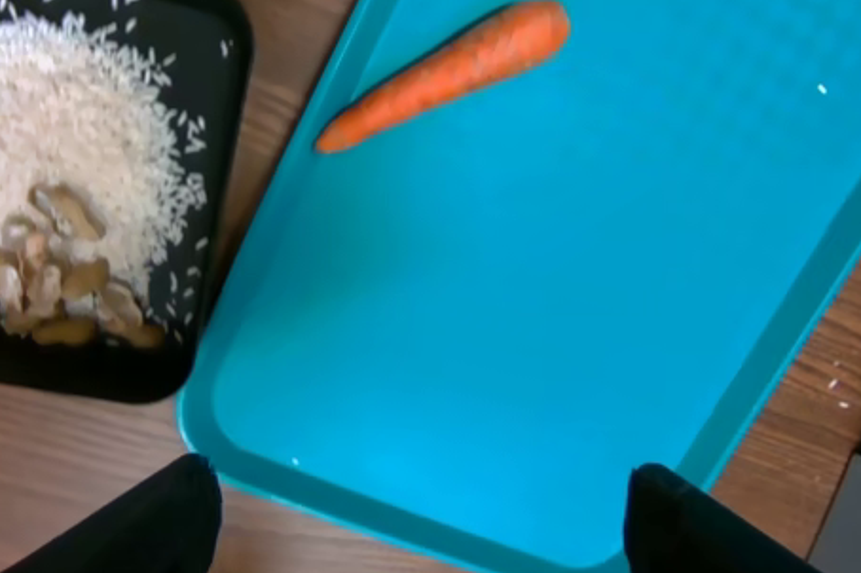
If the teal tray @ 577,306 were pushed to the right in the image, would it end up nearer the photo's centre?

no

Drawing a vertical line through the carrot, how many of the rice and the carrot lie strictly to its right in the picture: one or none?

none

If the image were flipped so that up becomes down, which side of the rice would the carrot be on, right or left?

right

